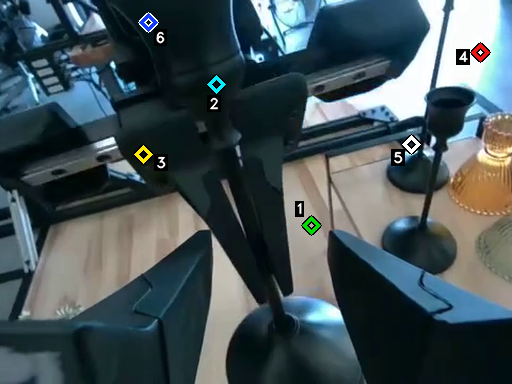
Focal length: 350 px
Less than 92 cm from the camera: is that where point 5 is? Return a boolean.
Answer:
True
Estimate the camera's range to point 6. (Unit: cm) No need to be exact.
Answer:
11
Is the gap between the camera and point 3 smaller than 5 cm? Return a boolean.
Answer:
False
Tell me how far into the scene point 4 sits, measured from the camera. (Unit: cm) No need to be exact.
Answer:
243
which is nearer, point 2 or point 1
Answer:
point 2
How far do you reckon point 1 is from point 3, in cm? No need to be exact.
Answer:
49
